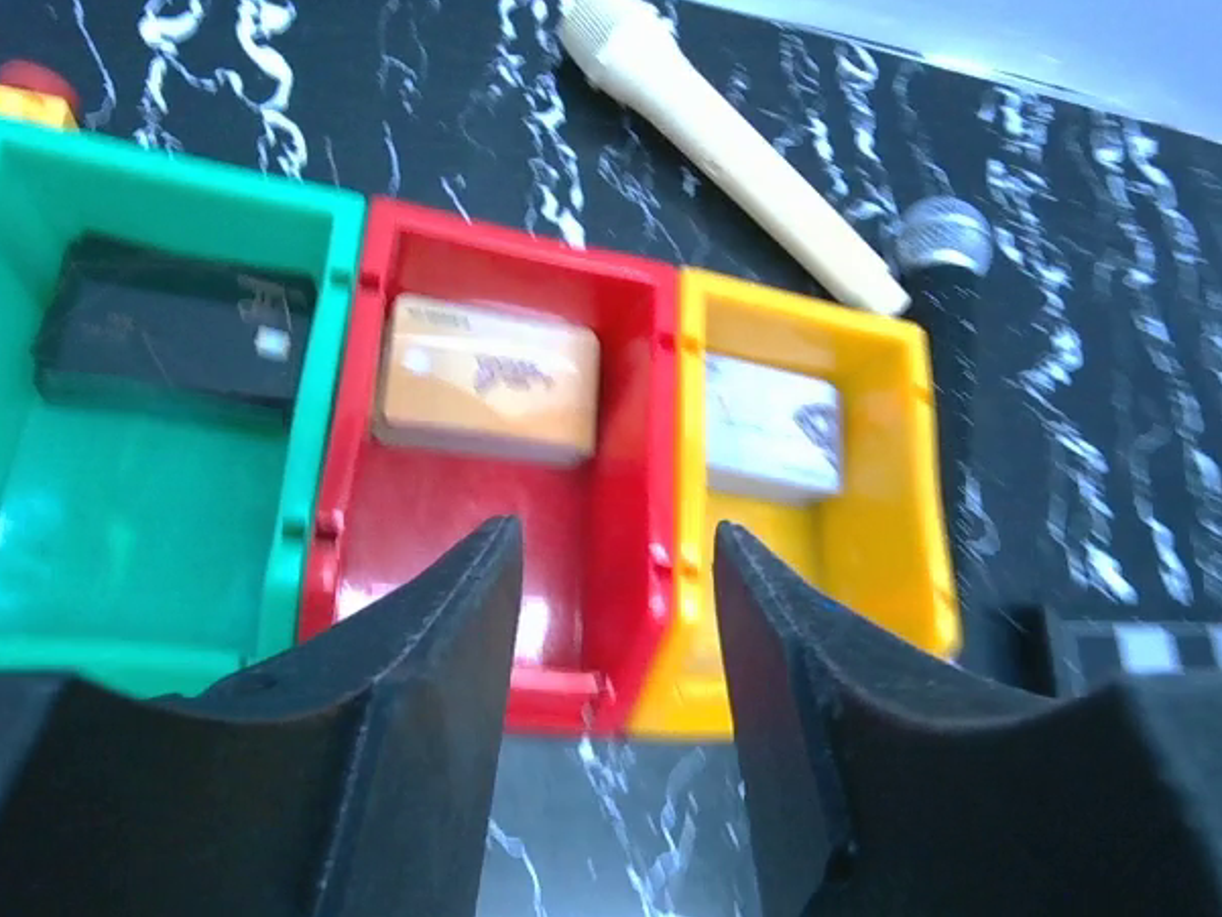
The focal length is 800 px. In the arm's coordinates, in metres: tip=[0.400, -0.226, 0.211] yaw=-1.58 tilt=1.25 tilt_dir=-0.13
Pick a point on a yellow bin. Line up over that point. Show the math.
Yellow bin: at (869, 547)
Where the gripper would land: (451, 645)
Offset right in the image ≈ 0.175 m
Offset up in the image ≈ 0.045 m
Image right, in the arm's axes = (cos(yaw), sin(yaw)) = (cos(-1.58), sin(-1.58)) = (-0.009, -1.000)
Image up, in the arm's axes = (-sin(yaw), cos(yaw)) = (1.000, -0.009)
Move = offset right × image right + offset up × image up = 0.175 × (-0.009, -1.000) + 0.045 × (1.000, -0.009) = (0.043, -0.175) m
Target = tip + move = (0.400, -0.226) + (0.043, -0.175) = (0.443, -0.401) m
Length of the move = √(0.043² + (-0.175)²) = 0.180 m
Lined up already (within 0.02 m)? 0.180 ≥ 0.02, so no
